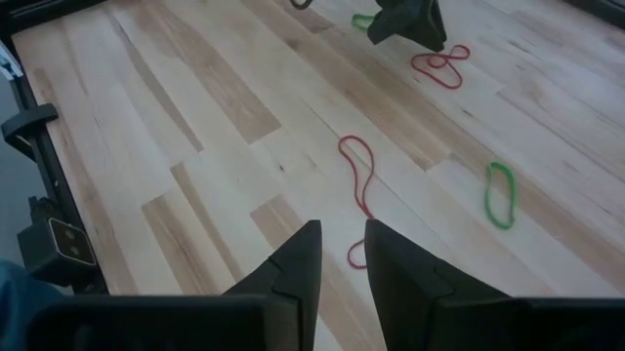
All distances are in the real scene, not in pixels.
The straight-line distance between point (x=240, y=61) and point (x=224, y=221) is 0.24 meters.
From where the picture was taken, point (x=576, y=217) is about 0.31 meters away.
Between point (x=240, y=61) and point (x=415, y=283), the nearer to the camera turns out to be point (x=415, y=283).
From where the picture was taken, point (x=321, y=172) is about 0.35 meters away.
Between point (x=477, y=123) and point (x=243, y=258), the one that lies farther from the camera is point (x=477, y=123).
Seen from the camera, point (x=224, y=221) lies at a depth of 0.32 meters.
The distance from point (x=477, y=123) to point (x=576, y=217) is 0.14 meters.
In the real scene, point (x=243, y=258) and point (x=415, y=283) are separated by 0.25 meters, point to point.
